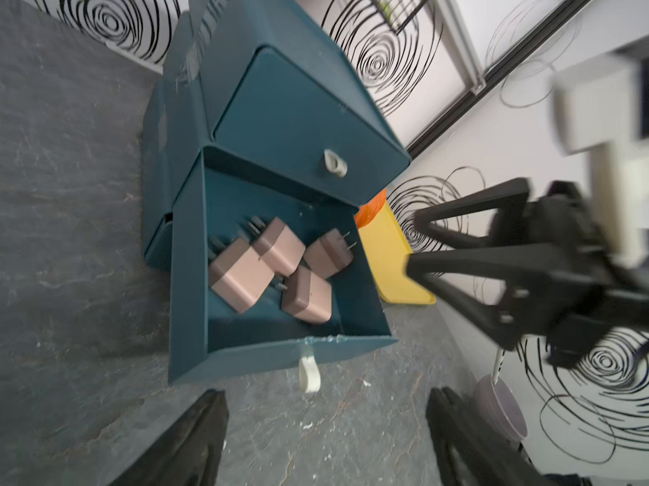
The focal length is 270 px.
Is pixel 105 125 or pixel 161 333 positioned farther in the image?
pixel 105 125

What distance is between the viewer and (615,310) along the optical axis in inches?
4.91

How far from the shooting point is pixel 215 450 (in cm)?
8.5

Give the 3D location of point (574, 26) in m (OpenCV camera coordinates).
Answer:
(0.605, -0.490, 0.659)

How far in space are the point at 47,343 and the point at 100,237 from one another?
0.095m

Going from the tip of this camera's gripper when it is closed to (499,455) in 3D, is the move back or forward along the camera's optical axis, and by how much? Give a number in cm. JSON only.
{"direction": "back", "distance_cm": 3.3}

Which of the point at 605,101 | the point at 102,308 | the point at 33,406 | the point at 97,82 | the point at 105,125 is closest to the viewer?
the point at 605,101

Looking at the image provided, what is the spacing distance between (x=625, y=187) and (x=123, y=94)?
509 millimetres

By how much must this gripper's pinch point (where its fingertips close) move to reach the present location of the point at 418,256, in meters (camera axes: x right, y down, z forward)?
(0.060, -0.043, 0.080)

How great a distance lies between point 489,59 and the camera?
729 millimetres

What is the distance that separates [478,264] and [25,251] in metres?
0.327

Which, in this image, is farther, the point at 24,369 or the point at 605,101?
the point at 24,369

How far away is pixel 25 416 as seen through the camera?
17.1 cm

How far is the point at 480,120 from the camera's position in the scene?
2.559 ft

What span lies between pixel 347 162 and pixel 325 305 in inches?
5.15

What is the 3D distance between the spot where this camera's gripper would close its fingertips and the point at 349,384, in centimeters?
30.5

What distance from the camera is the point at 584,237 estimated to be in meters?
0.143

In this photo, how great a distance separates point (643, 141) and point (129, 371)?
0.335 meters

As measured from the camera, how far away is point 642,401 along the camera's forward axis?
20.27 inches

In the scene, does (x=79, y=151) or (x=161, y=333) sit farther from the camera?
(x=79, y=151)

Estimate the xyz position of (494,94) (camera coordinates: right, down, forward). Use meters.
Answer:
(0.476, -0.390, 0.763)

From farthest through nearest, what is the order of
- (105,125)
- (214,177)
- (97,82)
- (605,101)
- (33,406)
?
1. (97,82)
2. (105,125)
3. (214,177)
4. (33,406)
5. (605,101)

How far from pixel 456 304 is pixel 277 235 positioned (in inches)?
6.46

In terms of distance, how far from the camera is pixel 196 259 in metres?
0.170

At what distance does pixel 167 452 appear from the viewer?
6.4 centimetres

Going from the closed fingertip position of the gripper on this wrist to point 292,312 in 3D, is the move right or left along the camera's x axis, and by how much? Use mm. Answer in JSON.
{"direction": "left", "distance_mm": 31}

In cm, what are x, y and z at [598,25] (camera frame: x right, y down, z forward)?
(63.5, -47.1, 62.9)
